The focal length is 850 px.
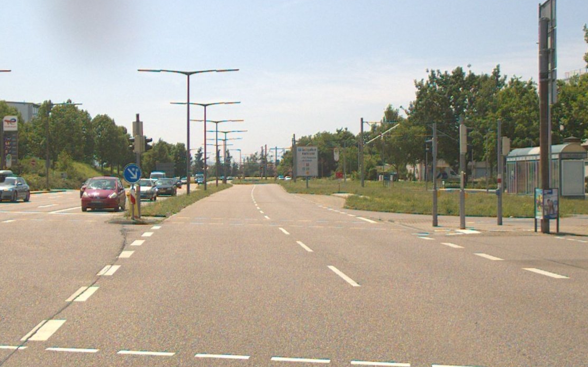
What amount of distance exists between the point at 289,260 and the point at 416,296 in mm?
5396

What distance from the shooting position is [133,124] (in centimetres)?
3187

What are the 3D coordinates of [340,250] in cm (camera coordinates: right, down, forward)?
(102, 139, 1884)

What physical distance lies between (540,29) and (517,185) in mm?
28647

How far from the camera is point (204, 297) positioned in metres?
11.0

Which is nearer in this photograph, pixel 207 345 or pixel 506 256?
pixel 207 345

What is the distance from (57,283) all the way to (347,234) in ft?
42.9

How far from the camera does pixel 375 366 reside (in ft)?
23.7

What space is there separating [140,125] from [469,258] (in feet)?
58.0

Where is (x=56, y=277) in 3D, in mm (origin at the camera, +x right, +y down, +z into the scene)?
(-3662, 1381, 13012)

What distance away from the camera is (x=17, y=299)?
1064 cm

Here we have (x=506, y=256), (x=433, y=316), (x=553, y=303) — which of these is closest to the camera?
(x=433, y=316)

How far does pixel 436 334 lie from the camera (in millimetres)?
8669

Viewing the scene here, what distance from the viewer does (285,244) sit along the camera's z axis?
796 inches

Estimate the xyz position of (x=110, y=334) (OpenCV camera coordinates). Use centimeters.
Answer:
(-180, 141, 832)

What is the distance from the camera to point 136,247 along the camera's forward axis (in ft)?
61.4

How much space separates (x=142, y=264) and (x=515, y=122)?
6770cm

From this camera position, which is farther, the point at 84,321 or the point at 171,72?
the point at 171,72

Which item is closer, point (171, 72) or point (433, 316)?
point (433, 316)

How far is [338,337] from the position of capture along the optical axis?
8.49 m

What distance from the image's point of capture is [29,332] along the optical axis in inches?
332

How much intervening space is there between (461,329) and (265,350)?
2.34 meters

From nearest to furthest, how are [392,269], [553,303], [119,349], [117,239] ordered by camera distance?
[119,349], [553,303], [392,269], [117,239]
